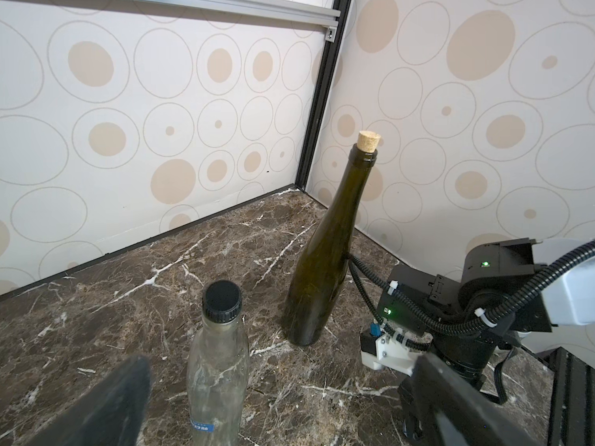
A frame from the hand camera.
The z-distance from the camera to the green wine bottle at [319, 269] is 0.36 m.
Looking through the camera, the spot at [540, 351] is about 0.62 m away.
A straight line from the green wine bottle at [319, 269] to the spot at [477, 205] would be 0.45 m long.
